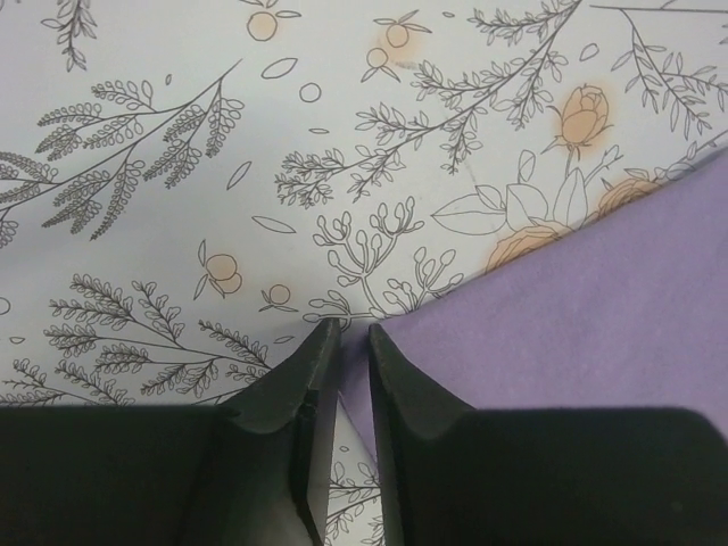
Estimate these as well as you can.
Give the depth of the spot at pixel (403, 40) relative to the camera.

Close to 13.4 cm.

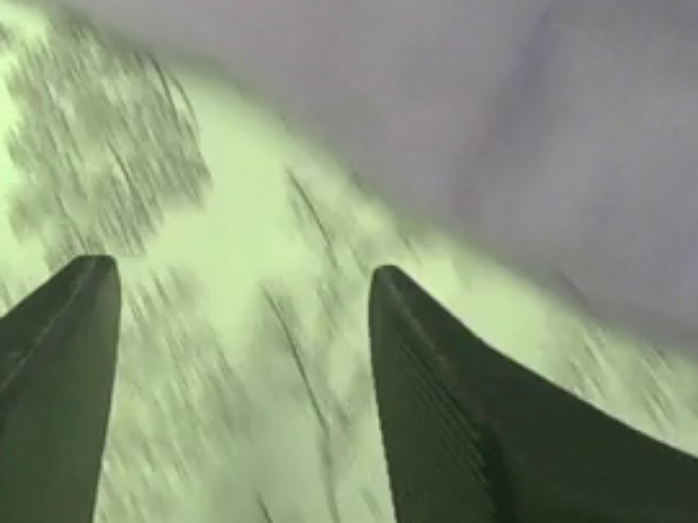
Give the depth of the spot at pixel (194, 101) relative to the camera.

Close to 23.1 cm.

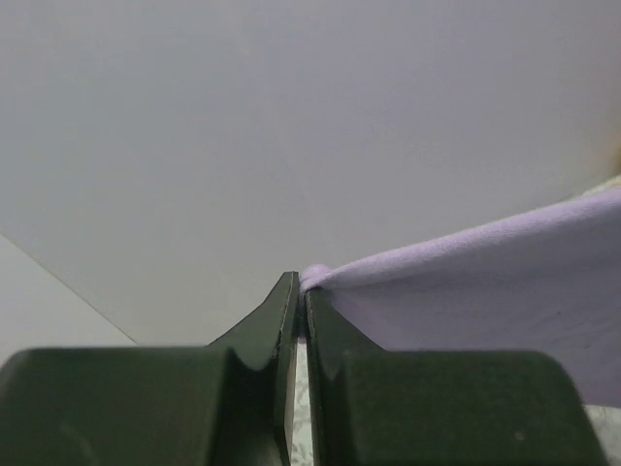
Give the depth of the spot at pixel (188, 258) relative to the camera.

Close to 59.6 cm.

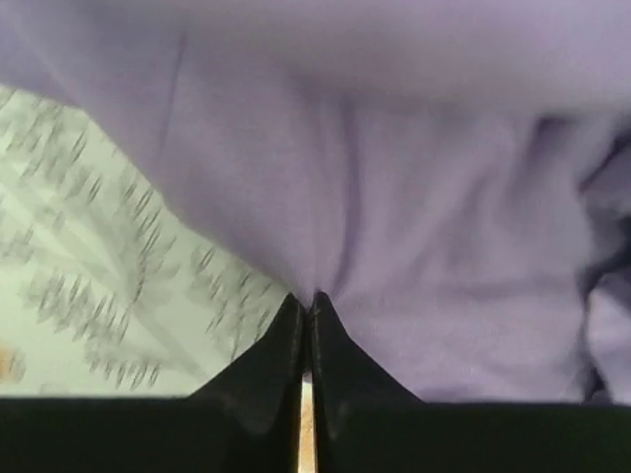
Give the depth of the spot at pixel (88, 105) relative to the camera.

Close to 13.2 cm.

